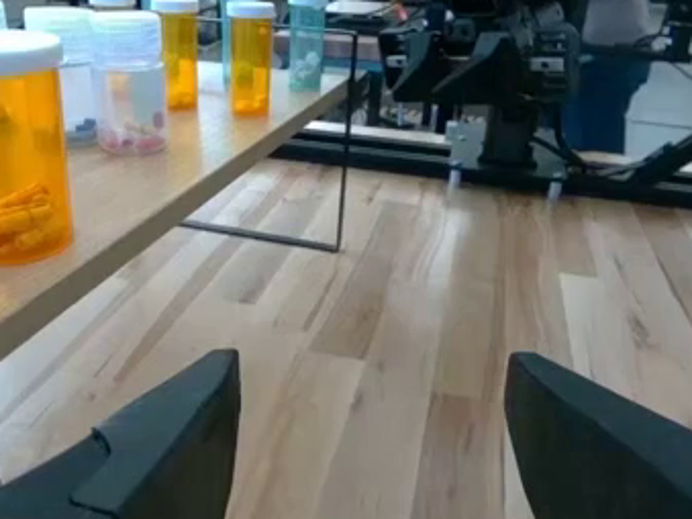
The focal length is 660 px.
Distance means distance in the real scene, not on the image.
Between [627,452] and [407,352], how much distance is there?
0.367 m

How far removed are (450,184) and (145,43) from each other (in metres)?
0.499

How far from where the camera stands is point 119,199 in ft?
0.861

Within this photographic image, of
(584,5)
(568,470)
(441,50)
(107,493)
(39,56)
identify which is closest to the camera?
(107,493)

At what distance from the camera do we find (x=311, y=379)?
1.332 ft

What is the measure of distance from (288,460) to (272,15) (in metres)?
0.246

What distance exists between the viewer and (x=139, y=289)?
492mm

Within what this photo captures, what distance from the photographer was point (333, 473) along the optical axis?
0.337 metres

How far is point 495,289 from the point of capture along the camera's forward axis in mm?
528

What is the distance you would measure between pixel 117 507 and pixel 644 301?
1.746 feet

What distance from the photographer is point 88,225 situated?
0.778 ft

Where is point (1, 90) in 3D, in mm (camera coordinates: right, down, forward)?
(-96, -47, 181)

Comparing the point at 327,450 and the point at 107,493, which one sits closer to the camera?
the point at 107,493

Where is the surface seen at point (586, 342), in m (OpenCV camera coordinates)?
(0.168, 0.058, 0.466)

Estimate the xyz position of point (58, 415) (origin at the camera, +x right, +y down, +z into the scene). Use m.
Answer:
(-0.160, 0.087, 0.361)

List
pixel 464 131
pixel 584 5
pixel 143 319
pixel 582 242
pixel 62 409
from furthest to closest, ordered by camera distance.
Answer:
pixel 464 131
pixel 582 242
pixel 584 5
pixel 143 319
pixel 62 409

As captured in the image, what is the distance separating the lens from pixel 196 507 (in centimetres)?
7.8

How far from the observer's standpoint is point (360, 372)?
41.6cm

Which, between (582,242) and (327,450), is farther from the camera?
(582,242)

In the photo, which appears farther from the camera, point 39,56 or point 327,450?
point 327,450

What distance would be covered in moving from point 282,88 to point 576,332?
270mm

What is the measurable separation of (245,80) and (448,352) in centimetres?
21.6

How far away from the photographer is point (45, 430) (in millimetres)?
348
